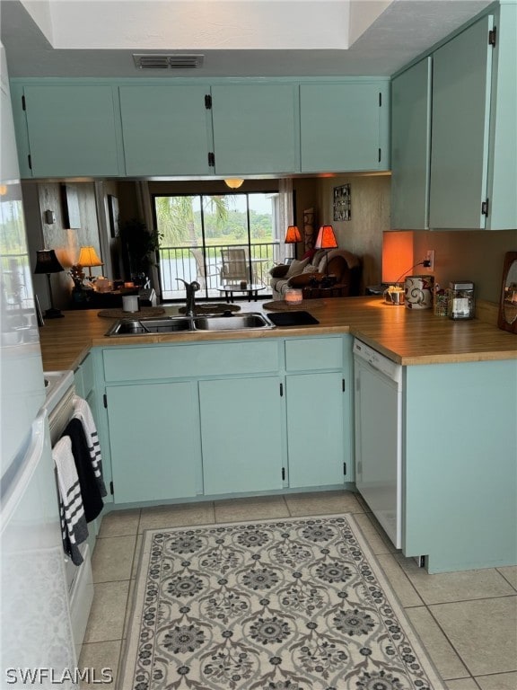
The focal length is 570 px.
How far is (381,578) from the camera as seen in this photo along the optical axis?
7.67 ft

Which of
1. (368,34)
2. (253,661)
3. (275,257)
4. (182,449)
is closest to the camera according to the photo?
(253,661)

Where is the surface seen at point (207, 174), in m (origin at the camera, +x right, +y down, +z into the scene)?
(-0.27, -0.90, 3.03)

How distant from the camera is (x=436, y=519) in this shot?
7.64ft

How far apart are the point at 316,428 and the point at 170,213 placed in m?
5.04

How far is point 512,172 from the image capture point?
2213mm

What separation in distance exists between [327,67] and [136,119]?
1003mm

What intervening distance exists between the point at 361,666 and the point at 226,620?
0.52 meters

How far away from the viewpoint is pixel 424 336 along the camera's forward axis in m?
2.52

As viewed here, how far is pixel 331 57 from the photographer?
8.94 feet

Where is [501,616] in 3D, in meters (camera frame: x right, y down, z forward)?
(0.89, 0.99, 2.09)

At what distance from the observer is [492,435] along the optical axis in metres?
2.29

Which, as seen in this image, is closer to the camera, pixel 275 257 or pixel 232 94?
pixel 232 94

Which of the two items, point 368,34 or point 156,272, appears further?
point 156,272

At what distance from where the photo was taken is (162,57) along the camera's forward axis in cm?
262

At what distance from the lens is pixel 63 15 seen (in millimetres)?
2434

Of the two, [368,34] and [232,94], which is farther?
[232,94]

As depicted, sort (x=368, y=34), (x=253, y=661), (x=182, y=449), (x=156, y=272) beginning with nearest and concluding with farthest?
(x=253, y=661)
(x=368, y=34)
(x=182, y=449)
(x=156, y=272)

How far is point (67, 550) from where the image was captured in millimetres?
1730

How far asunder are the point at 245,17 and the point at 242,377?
1.65 m

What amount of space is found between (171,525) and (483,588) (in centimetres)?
145

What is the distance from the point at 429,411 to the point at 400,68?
1801 millimetres

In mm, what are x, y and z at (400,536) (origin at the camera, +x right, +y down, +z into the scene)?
(589, 794, 2365)
